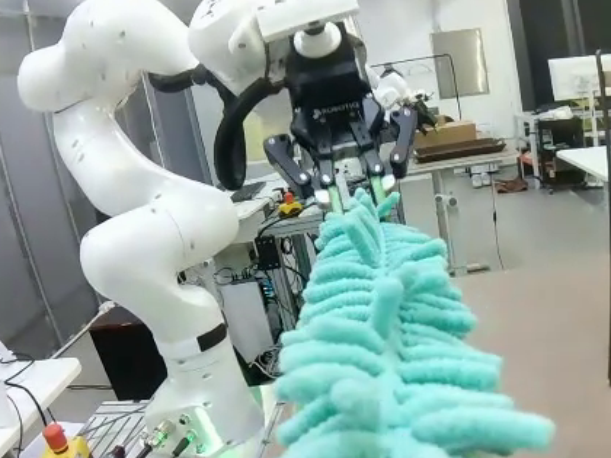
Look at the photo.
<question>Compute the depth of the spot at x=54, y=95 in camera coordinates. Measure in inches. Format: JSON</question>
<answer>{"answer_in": 27.9}</answer>
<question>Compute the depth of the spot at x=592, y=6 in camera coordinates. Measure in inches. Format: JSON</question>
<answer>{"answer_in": 207.2}</answer>
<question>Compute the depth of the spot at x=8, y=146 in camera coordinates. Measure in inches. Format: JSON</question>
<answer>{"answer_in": 133.2}</answer>
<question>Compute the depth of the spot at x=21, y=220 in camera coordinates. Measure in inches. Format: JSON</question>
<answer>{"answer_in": 137.9}</answer>
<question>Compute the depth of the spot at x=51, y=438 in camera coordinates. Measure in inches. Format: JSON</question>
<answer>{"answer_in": 29.6}</answer>
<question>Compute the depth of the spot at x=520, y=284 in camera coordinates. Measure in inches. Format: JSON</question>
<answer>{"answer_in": 32.1}</answer>
